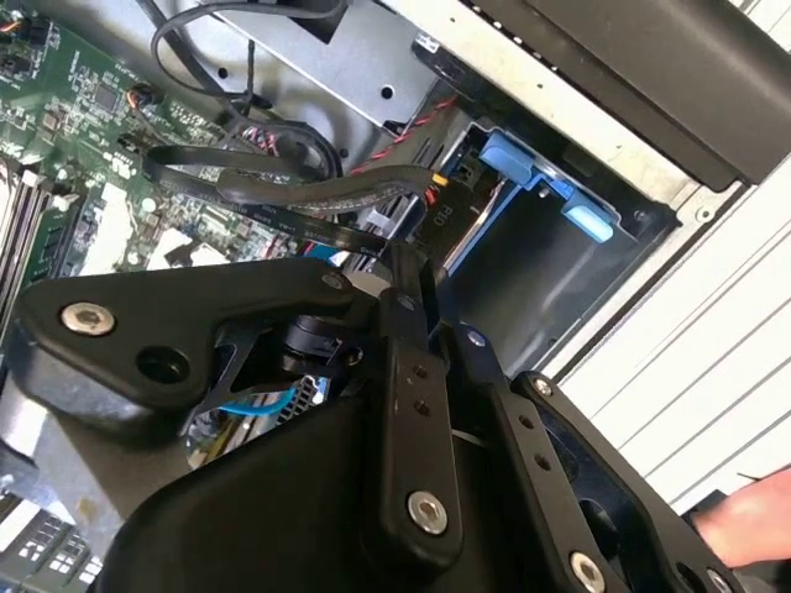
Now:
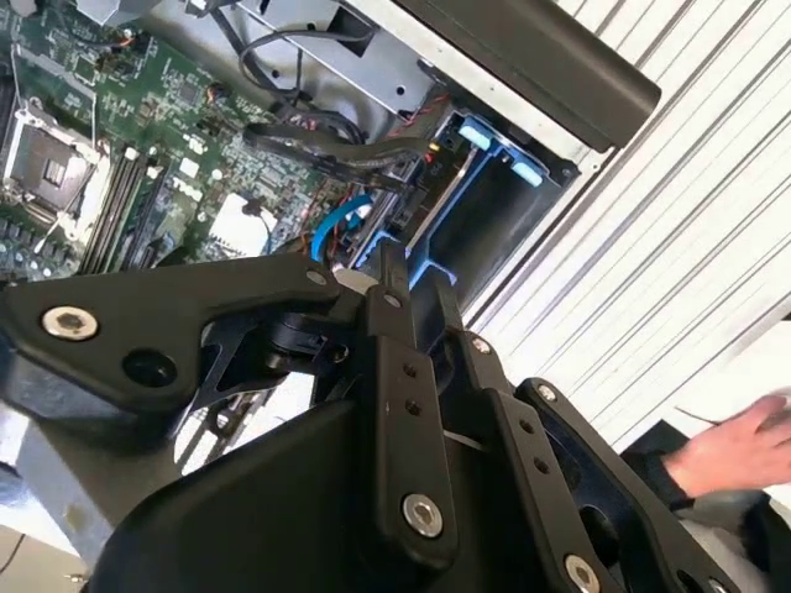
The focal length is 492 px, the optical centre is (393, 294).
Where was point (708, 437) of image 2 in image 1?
[750, 493]
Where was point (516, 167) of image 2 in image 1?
[570, 212]
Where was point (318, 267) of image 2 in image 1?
on the gripper
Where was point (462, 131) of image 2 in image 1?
[485, 155]
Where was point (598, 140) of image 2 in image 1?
[715, 171]
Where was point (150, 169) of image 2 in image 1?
[57, 199]
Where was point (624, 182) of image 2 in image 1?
hidden
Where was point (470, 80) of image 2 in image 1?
[502, 71]
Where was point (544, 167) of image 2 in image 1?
[614, 212]
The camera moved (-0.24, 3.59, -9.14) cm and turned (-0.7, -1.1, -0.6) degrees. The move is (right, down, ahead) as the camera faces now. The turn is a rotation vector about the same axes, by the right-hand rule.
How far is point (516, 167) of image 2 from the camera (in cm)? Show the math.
Same point in image 1: (570, 212)
Lens distortion: small
Corrected for the turn = (570, 212) rotated by (0.7, 1.1, 0.6) degrees = (582, 207)
Shift in x = 582 − 516 = 66 px
Pixels from centre = 582 − 393 = 189 px
Depth = (focal length × move right − pixels from centre × move ahead) / shift = (492 × (-0.24) − 189 × (-9.14)) / 66 = (-118.08 − (-1727.46)) / 66 = 1609.38 / 66 = 24.4 cm
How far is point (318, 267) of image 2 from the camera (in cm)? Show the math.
Same point in image 1: it moves with the camera, so can't triangulate
Depth by eye ≈ 11.7 cm
